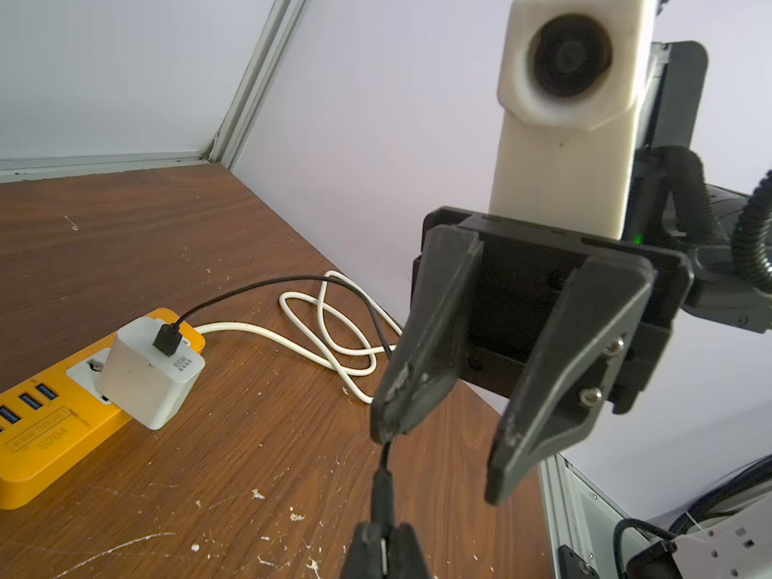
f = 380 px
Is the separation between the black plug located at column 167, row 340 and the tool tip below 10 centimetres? nope
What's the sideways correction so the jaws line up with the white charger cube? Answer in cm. 14.7 to the left
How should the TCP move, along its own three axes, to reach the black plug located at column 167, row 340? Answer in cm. 13.3 to the left, 3.1 down, 14.3 forward
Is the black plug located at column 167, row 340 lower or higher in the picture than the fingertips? higher
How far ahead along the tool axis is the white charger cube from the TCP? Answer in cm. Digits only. 13.3
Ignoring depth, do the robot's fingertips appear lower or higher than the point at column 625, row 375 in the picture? lower
